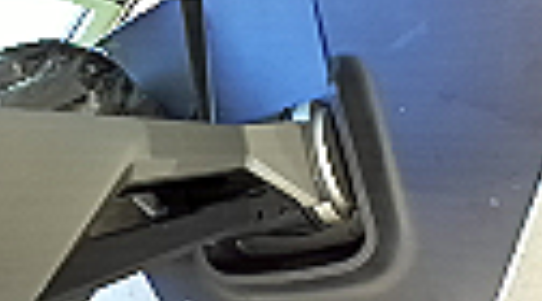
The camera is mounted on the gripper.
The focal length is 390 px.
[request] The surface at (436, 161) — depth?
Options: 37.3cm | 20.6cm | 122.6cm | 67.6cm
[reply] 37.3cm
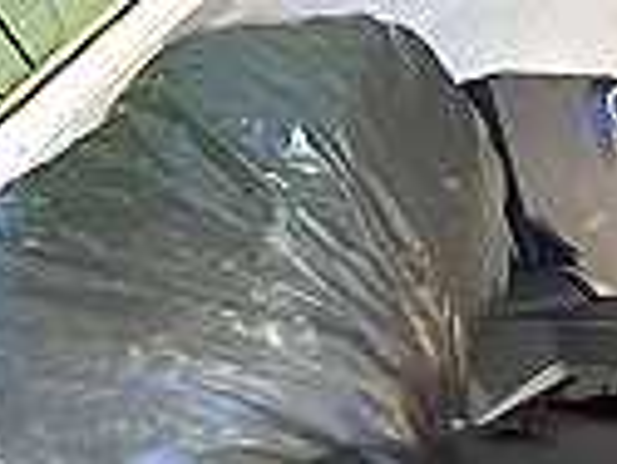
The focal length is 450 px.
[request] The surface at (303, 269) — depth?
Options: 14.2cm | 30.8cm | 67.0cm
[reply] 14.2cm
